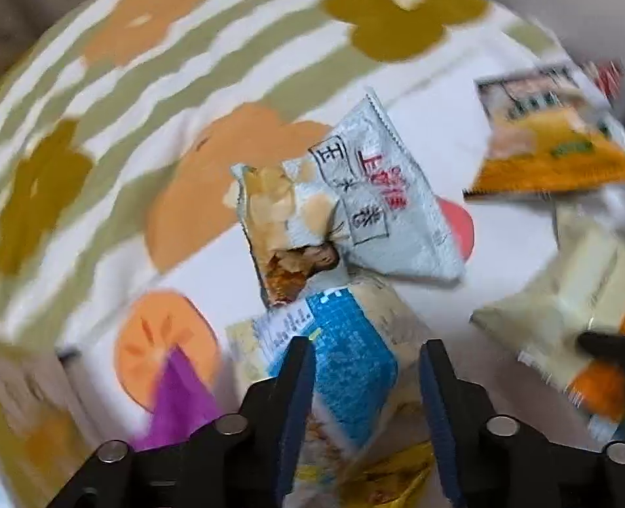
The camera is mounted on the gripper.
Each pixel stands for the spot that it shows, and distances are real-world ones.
- What's the as-the-crow-flies distance from the spot at (559, 73) to the spot at (386, 404)?
- ~8.6 in
- How far away does the spot at (188, 348) sit from the point where this was shot?
- 10.0 in.
- Camera-to-spot at (124, 381) range?
- 9.9 in.
- Compute the depth of the spot at (559, 73) in camera coordinates.
- That's 7.9 in.
